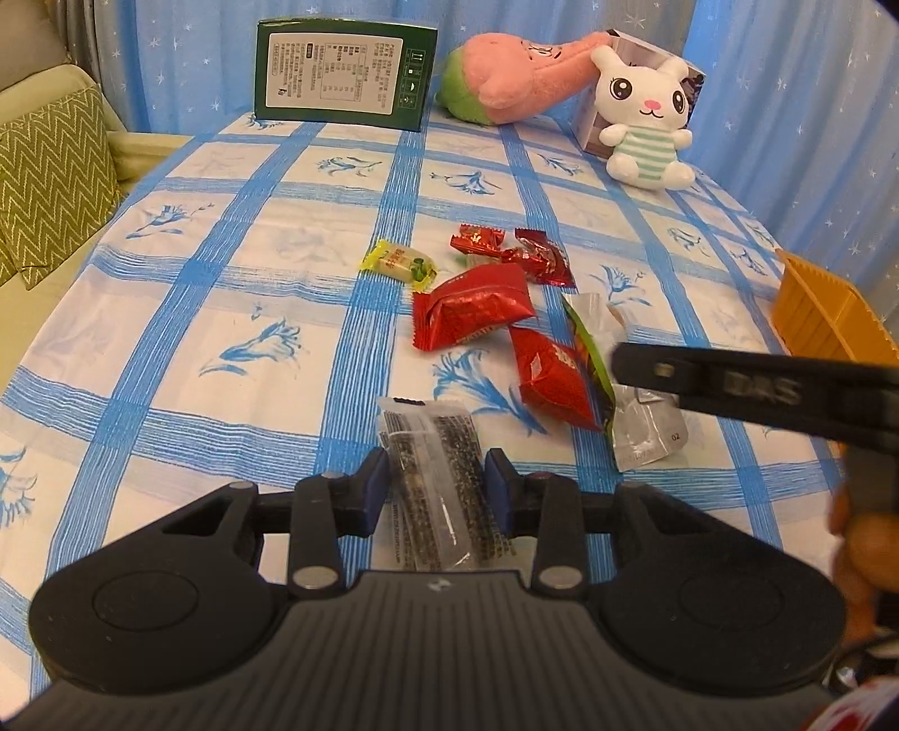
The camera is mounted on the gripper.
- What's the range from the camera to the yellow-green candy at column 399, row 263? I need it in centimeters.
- ~25.7 cm.
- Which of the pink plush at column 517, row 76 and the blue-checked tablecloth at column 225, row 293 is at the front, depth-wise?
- The blue-checked tablecloth.
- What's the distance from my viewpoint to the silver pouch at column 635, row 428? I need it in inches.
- ~7.9 in.
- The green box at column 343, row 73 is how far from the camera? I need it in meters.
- ~0.387 m.
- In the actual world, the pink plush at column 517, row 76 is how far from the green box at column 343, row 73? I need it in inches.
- ~8.3 in.
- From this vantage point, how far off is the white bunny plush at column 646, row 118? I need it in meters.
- ~0.399 m.
